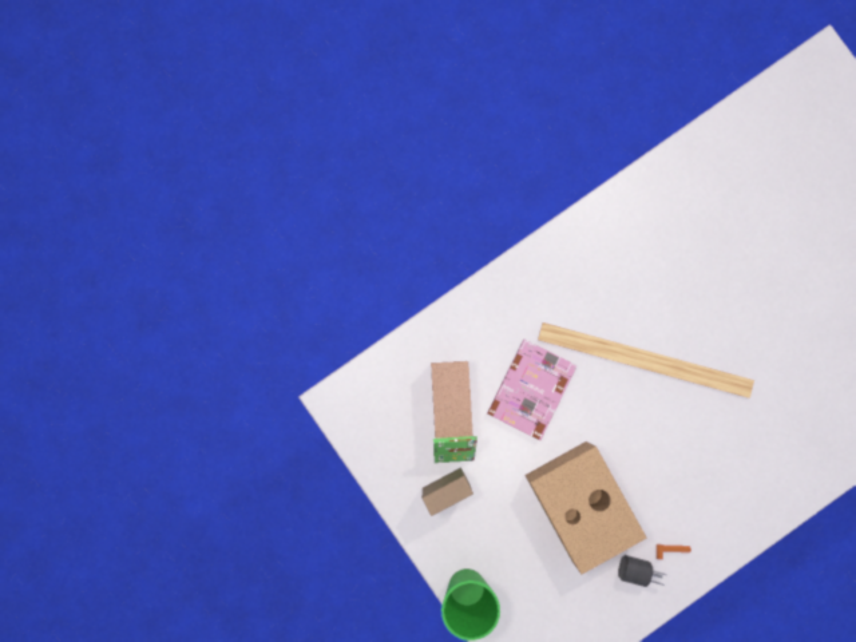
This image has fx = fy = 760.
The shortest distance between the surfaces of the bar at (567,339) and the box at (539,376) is 0.7 cm.
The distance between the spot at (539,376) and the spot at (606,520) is 19.2 cm.
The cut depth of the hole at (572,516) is 2.4 cm.
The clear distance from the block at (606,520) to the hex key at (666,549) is 3.4 cm.
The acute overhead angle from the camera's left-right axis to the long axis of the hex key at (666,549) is 2 degrees.
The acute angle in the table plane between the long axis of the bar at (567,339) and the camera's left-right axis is 15 degrees.
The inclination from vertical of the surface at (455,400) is 90 degrees.
